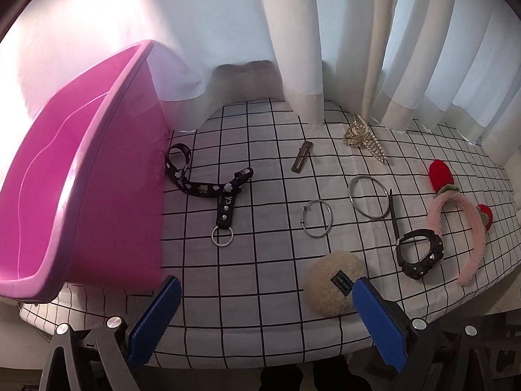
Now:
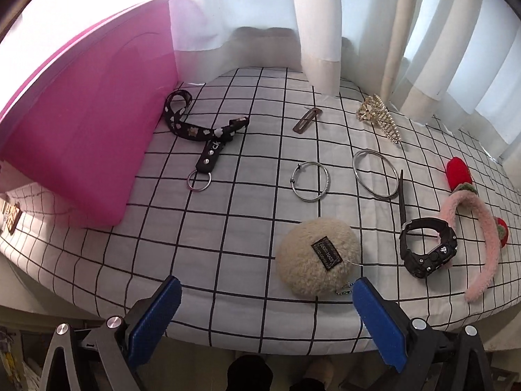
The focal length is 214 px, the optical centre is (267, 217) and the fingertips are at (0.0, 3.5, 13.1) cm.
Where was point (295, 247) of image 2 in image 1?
[318, 283]
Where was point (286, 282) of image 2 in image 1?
[316, 310]
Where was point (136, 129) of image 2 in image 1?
[147, 193]
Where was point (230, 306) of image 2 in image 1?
[275, 334]
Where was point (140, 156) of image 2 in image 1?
[159, 220]
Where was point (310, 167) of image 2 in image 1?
[314, 205]
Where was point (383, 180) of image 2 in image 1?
[376, 201]
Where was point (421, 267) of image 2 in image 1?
[416, 273]
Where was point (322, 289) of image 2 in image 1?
[344, 309]
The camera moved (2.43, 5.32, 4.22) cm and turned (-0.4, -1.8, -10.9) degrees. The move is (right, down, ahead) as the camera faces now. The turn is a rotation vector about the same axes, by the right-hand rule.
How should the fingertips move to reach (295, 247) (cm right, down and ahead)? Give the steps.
Match in image 1: (318, 283)
Lens distortion: too large to triangulate
Estimated depth ≈ 16.8 cm
Right of the camera = (x - centre x) * depth / focal length = (295 - 267) * 16.8 / 214 = 2.2 cm
Down from the camera = (y - centre y) * depth / focal length = (247 - 217) * 16.8 / 214 = 2.4 cm
From the fingertips = (right, down, depth) - fingertips = (2.2, 2.4, 16.8) - (0.0, 3.5, 13.1) = (2.2, -1.1, 3.7) cm
Is that point where the fingertips would close? no
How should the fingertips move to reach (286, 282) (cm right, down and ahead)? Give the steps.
Match in image 1: (316, 310)
Lens distortion: too large to triangulate
Estimated depth ≈ 16.6 cm
Right of the camera ≈ 1.5 cm
Down from the camera ≈ 5.3 cm
From the fingertips = (right, down, depth) - fingertips = (1.5, 5.3, 16.6) - (0.0, 3.5, 13.1) = (1.5, 1.8, 3.5) cm
Is that point where the fingertips would close? no
